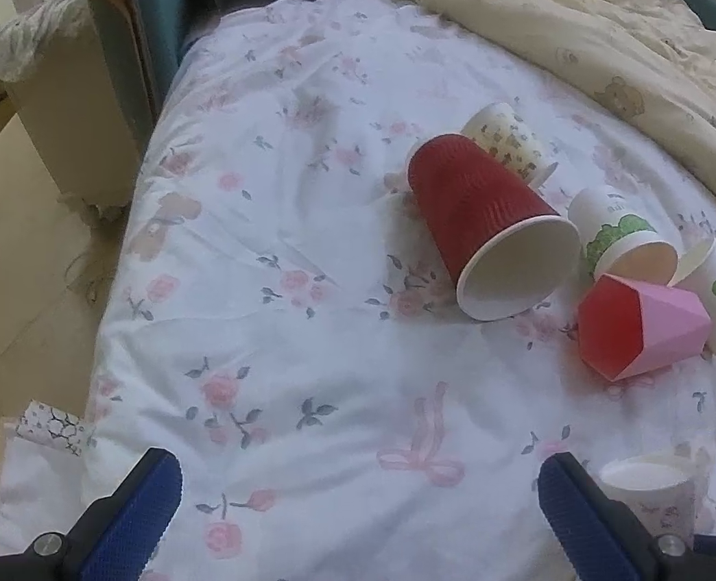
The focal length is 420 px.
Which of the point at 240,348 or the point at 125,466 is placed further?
the point at 240,348

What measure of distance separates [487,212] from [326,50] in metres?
0.357

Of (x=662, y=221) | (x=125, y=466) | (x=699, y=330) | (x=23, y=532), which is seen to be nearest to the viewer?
(x=125, y=466)

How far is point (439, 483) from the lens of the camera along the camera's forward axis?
203mm

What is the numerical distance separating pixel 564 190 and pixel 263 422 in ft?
1.091

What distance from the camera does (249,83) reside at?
0.395m

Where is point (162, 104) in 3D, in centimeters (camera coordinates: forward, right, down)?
(43.3, -23.0, -22.8)

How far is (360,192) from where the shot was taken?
326 mm

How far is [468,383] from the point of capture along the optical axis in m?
0.243

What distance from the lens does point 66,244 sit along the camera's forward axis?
2.937 ft

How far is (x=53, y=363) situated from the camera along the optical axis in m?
0.726

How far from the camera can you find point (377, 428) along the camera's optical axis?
0.222 metres

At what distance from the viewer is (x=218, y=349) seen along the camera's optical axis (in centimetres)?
23.5

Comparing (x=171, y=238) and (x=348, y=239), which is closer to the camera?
(x=171, y=238)

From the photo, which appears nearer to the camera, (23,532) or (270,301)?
(270,301)

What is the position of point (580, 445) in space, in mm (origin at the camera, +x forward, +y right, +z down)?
(222, 138, 93)

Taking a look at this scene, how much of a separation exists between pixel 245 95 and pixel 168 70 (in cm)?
13.1

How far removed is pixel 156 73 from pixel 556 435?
1.710 feet

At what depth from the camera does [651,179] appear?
37.6 cm

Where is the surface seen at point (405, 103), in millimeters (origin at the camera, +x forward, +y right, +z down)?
(412, 49, -198)

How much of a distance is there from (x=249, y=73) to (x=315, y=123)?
0.376 feet

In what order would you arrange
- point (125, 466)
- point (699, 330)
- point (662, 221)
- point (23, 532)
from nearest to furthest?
point (125, 466)
point (699, 330)
point (662, 221)
point (23, 532)

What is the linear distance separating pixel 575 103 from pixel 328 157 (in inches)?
13.93
